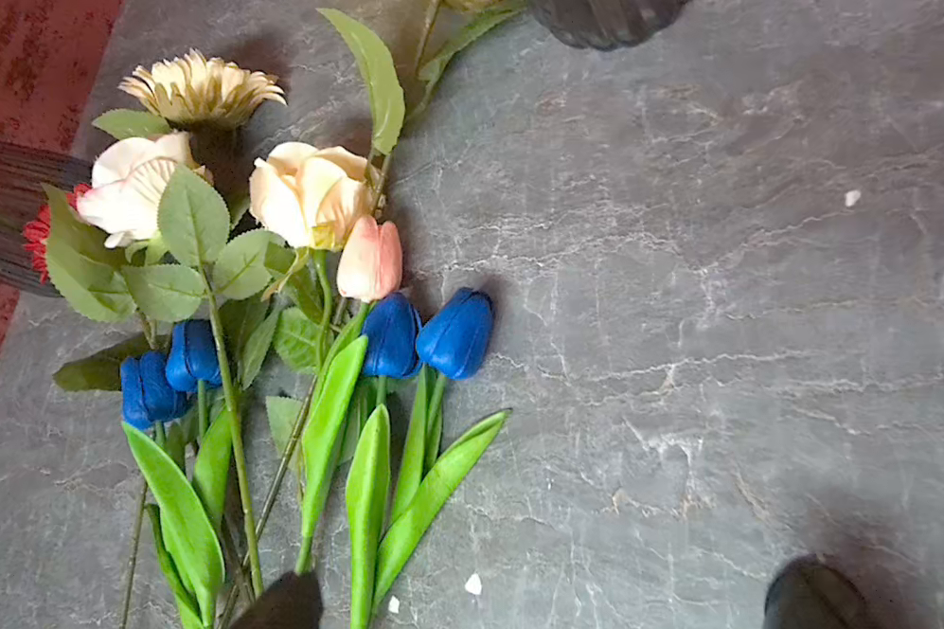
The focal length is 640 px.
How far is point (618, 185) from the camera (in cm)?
32.9
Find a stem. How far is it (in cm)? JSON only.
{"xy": [133, 575], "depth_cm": 39.7}
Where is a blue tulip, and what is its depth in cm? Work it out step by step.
Pixel: (454, 338)
Edges: (434, 366), (491, 304)
Span in the image = sqrt((491 - 434)^2 + (366 - 304)^2) = 84 px
Actual span: about 4.1 cm
Distance from the camera = focal length * actual span / span in the image = 640 * 4.1 / 84 = 31.2 cm
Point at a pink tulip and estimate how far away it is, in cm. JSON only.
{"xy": [373, 251], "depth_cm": 35.3}
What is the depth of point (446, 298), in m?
0.359
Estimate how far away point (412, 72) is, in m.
0.414
